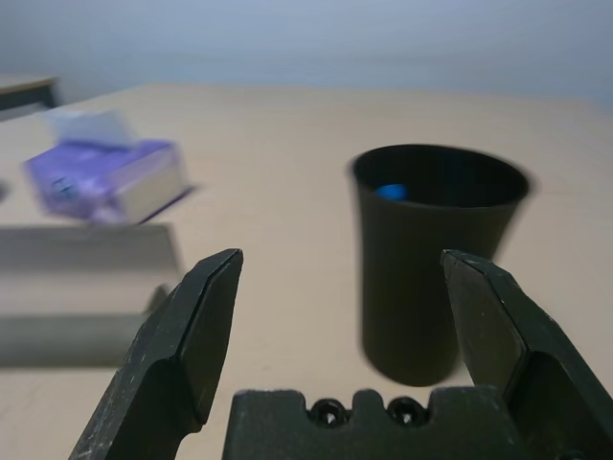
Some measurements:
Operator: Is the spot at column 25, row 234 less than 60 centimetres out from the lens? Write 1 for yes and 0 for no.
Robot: 1
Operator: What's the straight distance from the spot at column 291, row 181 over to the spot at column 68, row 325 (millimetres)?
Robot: about 303 millimetres
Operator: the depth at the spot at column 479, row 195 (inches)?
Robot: about 7.7 inches
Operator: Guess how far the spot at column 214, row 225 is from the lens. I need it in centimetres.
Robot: about 37.3 centimetres
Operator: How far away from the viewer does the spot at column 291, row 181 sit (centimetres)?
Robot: about 47.0 centimetres
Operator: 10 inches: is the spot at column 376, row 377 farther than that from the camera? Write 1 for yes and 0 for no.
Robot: 0
